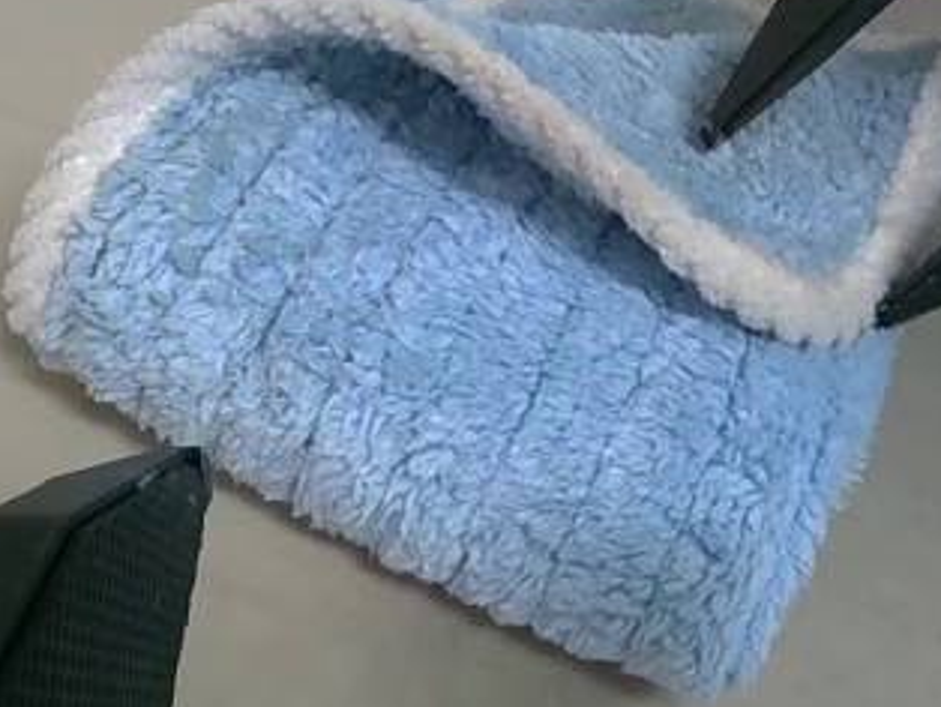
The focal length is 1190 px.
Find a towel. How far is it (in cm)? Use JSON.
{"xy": [394, 238], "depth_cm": 17.1}
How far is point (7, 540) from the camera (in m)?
0.074
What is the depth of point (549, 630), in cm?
15.1
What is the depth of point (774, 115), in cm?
20.3
